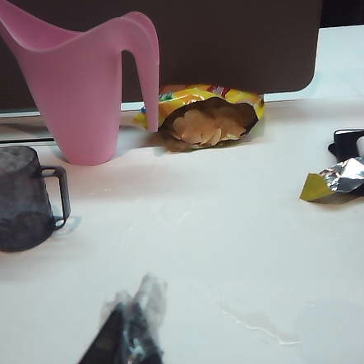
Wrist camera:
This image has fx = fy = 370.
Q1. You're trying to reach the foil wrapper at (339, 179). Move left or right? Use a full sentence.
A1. To reach the foil wrapper at (339, 179), the hand has to go right.

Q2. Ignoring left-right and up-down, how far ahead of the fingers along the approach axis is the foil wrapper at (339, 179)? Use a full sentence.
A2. In the gripper's forward direction, the gap from the tips to the foil wrapper at (339, 179) measures 32 centimetres.

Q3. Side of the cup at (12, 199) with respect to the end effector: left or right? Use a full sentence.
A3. From the hand's current position, the cup at (12, 199) is to the left.

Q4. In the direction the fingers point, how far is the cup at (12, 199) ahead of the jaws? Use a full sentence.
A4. In the pointing direction, the distance still to close between the jaws and the cup at (12, 199) is 25 centimetres.

